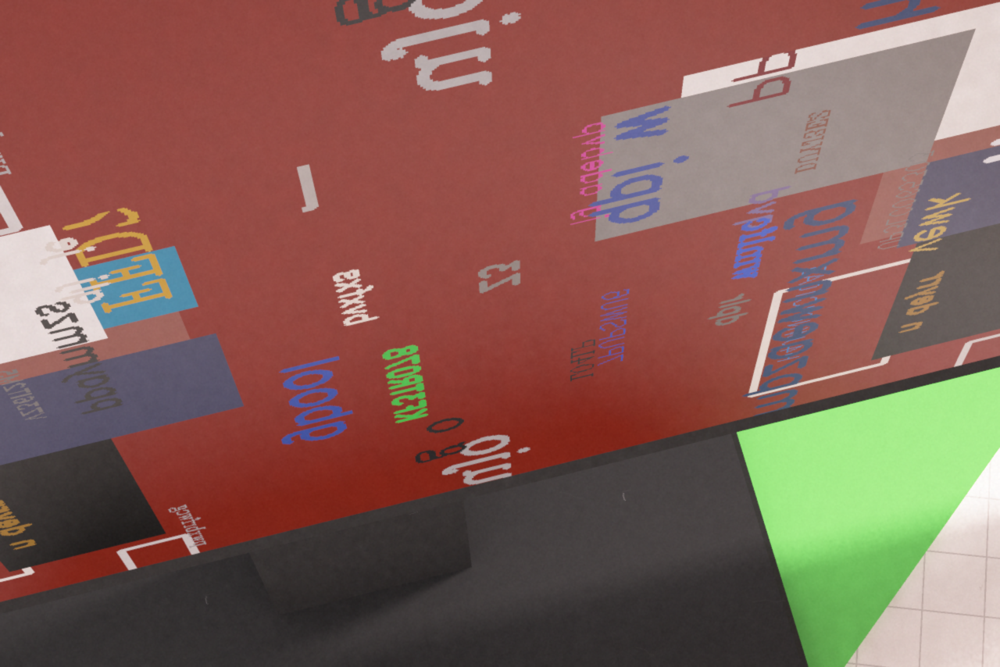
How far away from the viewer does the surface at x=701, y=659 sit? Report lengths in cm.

60.8

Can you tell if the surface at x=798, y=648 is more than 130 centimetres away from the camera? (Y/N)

N

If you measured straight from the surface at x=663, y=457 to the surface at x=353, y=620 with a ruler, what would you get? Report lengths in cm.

9.8

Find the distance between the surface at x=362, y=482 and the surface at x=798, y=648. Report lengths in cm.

17.0

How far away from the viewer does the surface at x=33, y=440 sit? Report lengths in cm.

42.0

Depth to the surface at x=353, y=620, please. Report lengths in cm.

61.3

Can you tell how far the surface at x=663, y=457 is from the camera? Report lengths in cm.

62.9

